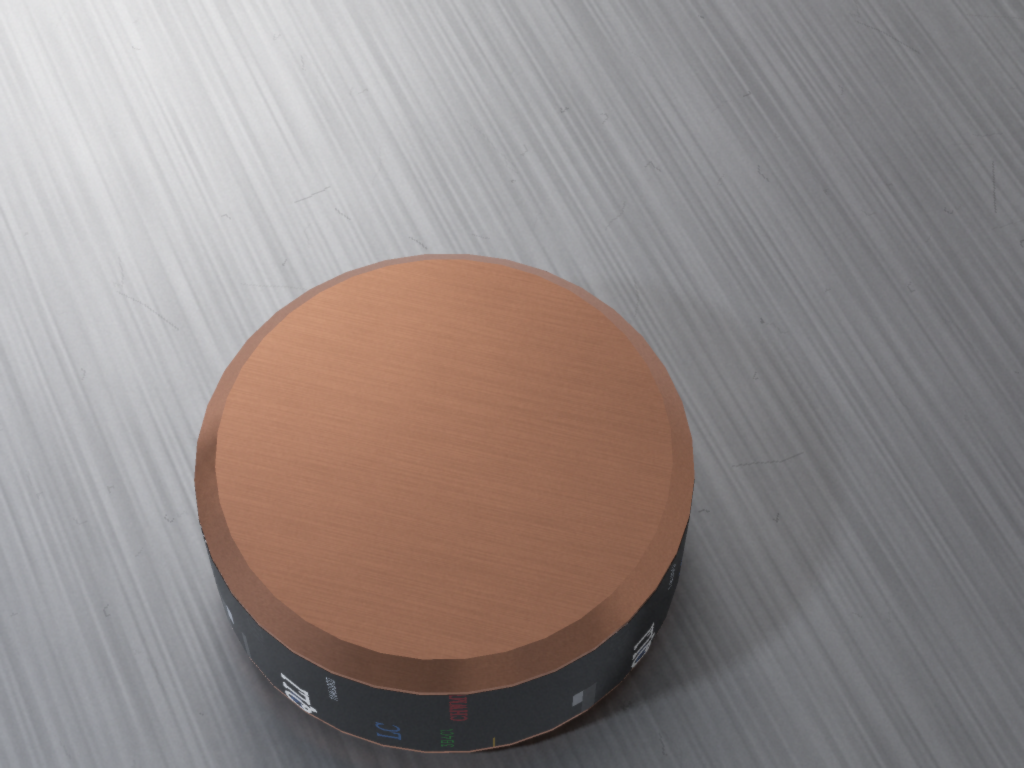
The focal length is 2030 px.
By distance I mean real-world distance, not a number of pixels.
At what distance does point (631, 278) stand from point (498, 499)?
0.08 meters

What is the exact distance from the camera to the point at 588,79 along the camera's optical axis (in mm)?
427

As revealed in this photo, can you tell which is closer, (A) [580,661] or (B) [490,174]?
(A) [580,661]

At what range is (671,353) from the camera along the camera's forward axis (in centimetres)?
39.3

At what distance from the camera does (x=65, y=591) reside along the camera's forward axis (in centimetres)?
36.6

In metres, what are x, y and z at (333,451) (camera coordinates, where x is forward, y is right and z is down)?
(0.341, -0.030, 0.011)

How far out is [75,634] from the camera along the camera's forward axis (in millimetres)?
362

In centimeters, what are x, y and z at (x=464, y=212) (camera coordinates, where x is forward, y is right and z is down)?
(40.9, -1.0, -3.5)

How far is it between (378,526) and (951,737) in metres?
0.11

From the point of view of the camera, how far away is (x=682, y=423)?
34.7 cm

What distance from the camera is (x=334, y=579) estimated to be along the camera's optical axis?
1.079ft

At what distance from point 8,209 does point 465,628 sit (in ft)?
0.48

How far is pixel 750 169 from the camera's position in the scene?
0.42 meters

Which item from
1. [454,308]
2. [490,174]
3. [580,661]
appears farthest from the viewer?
[490,174]

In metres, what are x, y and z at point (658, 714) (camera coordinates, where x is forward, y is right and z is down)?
(0.355, 0.026, 0.058)

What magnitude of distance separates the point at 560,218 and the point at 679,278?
2.7cm

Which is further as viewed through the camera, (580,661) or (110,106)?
(110,106)

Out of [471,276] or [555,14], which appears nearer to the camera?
[471,276]

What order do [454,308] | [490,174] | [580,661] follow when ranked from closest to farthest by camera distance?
[580,661] < [454,308] < [490,174]

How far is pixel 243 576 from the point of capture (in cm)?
33.1

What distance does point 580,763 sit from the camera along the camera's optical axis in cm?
35.0

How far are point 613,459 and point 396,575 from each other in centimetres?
4.2

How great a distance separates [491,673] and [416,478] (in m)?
0.04
